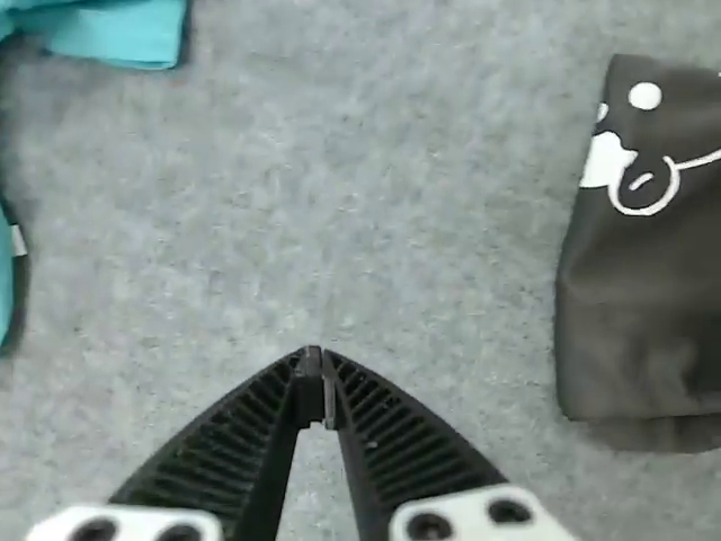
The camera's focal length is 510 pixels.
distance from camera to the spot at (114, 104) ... 215 millimeters
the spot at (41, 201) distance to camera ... 223 millimeters
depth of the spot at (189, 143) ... 218 millimeters
